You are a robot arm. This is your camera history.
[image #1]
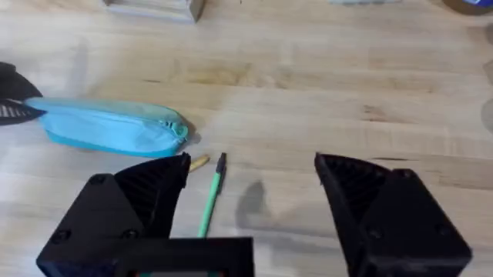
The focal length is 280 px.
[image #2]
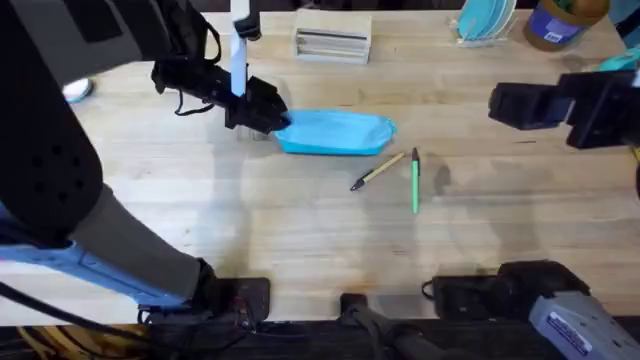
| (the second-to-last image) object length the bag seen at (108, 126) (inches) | 8.9 |
